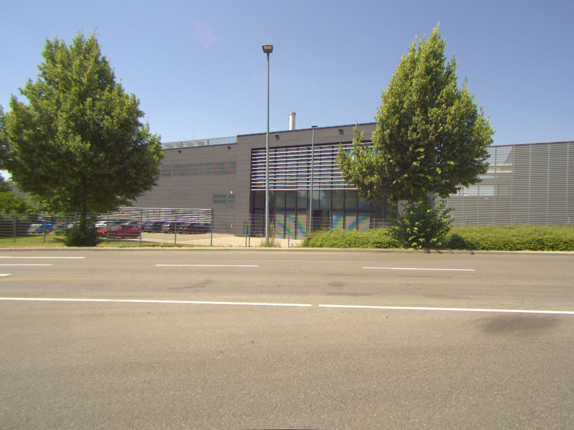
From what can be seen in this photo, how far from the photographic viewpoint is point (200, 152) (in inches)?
1946

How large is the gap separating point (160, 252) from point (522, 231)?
16.8m

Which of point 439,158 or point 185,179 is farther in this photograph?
point 185,179

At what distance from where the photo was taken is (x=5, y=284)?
6.97 meters

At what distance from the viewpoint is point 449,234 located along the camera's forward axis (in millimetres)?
17828

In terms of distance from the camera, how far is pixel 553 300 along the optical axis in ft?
20.0

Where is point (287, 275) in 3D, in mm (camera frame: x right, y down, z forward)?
(9, 1364, 8211)

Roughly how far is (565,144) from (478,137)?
70.1 ft

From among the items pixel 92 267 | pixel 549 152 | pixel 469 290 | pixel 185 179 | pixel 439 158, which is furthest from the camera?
pixel 185 179

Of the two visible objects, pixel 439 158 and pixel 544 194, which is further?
pixel 544 194

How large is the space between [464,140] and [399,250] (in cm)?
510

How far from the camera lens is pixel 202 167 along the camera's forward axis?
161ft

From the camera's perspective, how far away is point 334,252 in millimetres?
12482

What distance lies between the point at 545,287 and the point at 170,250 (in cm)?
1123

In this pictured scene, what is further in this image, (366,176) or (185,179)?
(185,179)

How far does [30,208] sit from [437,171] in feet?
113

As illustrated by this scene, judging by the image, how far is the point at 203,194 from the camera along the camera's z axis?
160 ft

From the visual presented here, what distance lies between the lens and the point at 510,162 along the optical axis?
30.7 meters

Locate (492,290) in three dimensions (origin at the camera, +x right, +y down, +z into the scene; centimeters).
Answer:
(397, 141, 685)

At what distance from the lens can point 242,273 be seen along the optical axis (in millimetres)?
8625

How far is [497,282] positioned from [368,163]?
7.83m

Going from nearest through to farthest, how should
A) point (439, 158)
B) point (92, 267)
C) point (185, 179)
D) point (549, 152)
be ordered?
point (92, 267), point (439, 158), point (549, 152), point (185, 179)

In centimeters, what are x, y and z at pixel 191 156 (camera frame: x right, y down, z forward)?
(-1361, -799, 5010)
